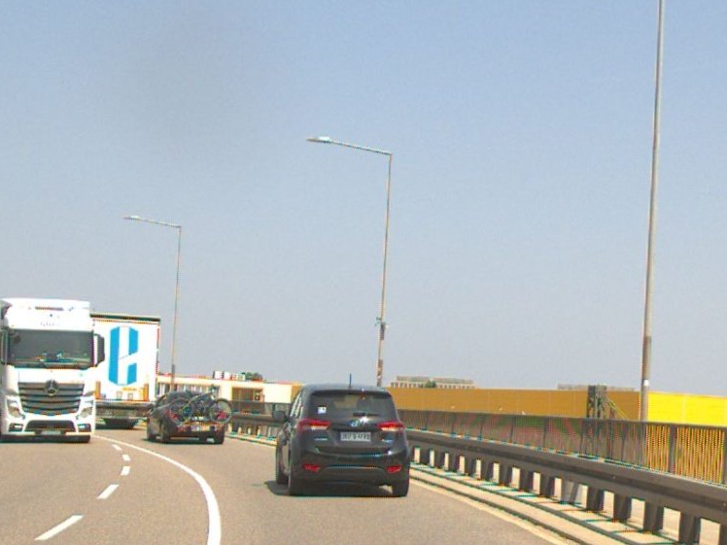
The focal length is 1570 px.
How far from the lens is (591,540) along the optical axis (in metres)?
15.5

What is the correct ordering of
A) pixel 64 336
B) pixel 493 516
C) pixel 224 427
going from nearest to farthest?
1. pixel 493 516
2. pixel 224 427
3. pixel 64 336

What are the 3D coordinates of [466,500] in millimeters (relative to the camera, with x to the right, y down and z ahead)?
(1375, 2922, 20948)

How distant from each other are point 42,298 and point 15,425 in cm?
393

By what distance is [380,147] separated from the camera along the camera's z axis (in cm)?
4832

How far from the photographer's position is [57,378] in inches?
1724

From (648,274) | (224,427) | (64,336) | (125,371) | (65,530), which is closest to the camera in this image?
(65,530)

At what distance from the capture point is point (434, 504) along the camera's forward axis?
2028 cm

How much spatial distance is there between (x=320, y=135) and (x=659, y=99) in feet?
68.9

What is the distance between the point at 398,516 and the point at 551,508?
73.8 inches

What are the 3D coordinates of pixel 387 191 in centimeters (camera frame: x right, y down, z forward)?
(73, -233, 4821)

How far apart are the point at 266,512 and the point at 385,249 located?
1159 inches

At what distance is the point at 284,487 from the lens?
2367 cm

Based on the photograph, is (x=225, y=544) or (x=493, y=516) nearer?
(x=225, y=544)

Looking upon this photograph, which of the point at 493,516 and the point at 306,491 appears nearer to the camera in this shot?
the point at 493,516

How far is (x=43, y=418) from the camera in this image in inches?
1718

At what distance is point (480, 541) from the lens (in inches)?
616

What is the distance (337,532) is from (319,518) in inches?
77.3

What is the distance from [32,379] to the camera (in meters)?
43.6

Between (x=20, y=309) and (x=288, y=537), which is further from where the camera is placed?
(x=20, y=309)

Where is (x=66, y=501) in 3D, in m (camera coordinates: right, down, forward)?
(-3.83, 2.83, 20.42)

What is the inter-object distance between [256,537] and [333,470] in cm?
642

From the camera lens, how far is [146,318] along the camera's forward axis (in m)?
56.7
